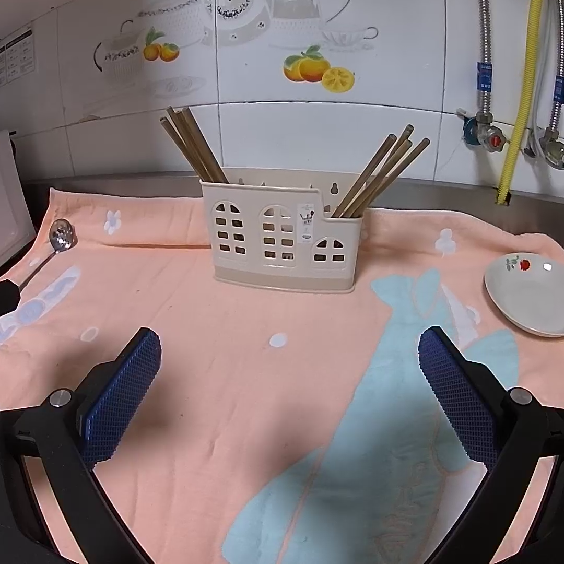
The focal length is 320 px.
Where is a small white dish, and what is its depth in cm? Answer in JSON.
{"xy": [539, 294], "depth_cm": 36.1}
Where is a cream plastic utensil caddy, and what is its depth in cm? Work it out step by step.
Pixel: (275, 235)
Edges: (208, 226), (359, 233)
Size in the image = √((359 − 208)² + (233 − 226)²) = 151 px
Physical size ≈ 18.7 cm
Depth = focal length × physical size ÷ size in the image = 320 × 18.7 ÷ 151 = 39.6 cm
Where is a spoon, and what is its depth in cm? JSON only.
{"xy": [63, 237], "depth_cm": 50.7}
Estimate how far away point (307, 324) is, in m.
0.36
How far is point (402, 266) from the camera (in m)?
0.46
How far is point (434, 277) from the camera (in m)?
0.43
